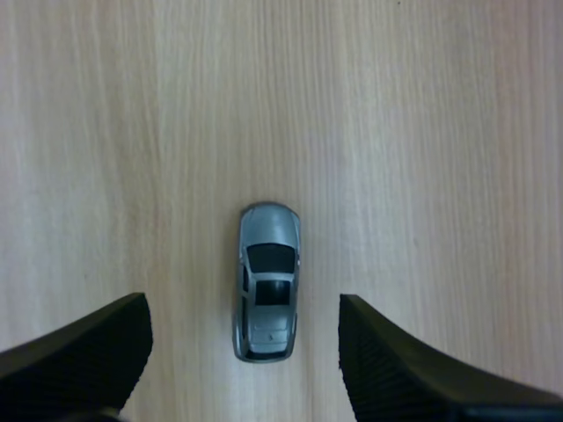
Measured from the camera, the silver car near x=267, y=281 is 13.4 cm away.
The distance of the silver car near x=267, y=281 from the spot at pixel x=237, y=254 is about 2.5 cm.
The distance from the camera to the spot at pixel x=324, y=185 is 16.0 cm.
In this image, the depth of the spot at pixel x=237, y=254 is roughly 15.3 cm.
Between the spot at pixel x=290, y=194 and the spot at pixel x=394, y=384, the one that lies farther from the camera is the spot at pixel x=290, y=194.
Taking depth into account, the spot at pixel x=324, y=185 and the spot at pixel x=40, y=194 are 12.1 cm apart.
